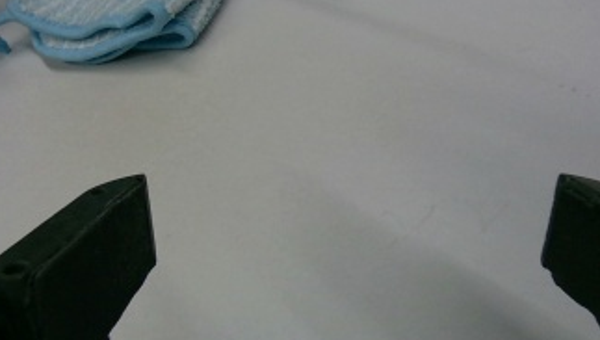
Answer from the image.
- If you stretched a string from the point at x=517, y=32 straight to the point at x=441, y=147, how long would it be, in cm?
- Around 7.8 centimetres.
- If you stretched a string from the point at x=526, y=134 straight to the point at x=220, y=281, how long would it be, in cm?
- Around 13.2 centimetres.
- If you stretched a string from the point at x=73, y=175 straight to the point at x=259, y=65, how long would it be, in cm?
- Around 11.4 centimetres.
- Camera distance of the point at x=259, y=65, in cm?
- About 22.5 centimetres from the camera.
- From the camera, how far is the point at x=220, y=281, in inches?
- Estimated at 6.1 inches.
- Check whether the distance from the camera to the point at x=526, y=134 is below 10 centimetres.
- no
